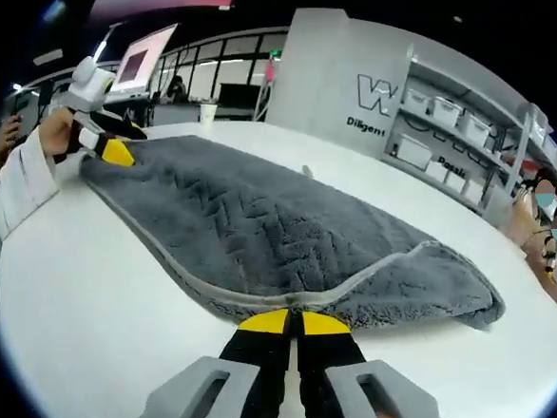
Query: Tell me: the towel located at (x=177, y=178) or point (x=420, y=344), which is nearer the camera? Answer in a sentence.
Result: That would be point (x=420, y=344).
Query: Relative to point (x=212, y=325), how far back does point (x=347, y=95) sit? Roughly is fine. Tell me briefly.
Result: Approximately 214 cm.
Query: I want to know how far point (x=212, y=325) is from the towel located at (x=177, y=178). Roughly is fine. Tell me briefly.
Result: About 21 cm.
Query: Checking: how far is point (x=449, y=166) from point (x=347, y=95)? Roughly is fine. Answer in a sentence.
Result: It's about 161 cm.
Query: Which has the larger depth value, point (x=428, y=123) or point (x=271, y=96)? Answer in a sentence.
Result: That's point (x=271, y=96).
Query: Looking at this photo, what's the depth of point (x=355, y=102)? Roughly is fine. Answer in a sentence.
Result: Point (x=355, y=102) sits about 223 cm away.
Query: Point (x=449, y=166) is how far from the camera? Roughly is fine. Answer in a sentence.
Result: The depth is 182 cm.
Query: Tell me how far it is between point (x=420, y=344) and point (x=428, y=123). Roughly is fine. Tell me briefly.
Result: About 245 cm, straight-line.
